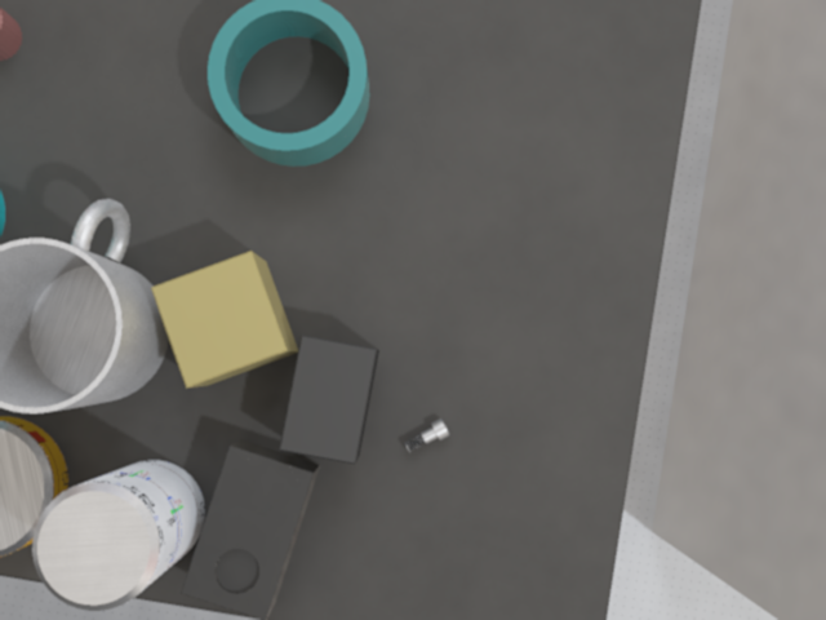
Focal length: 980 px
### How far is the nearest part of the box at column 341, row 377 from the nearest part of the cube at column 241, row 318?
0.6 cm

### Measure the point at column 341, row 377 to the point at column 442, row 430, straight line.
8.2 cm

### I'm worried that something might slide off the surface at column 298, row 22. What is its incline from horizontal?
90°

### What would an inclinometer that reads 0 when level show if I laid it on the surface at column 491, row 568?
0°

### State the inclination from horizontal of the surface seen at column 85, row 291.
0°

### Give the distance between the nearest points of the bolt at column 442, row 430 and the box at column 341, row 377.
2.7 cm

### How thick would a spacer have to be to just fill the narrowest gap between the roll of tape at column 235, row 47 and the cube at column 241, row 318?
6.4 cm

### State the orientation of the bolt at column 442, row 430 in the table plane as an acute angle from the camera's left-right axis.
28°

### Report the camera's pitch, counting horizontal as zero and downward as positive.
87°

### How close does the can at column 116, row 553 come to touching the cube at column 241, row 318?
5.4 cm

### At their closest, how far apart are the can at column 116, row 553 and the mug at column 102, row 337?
4.1 cm

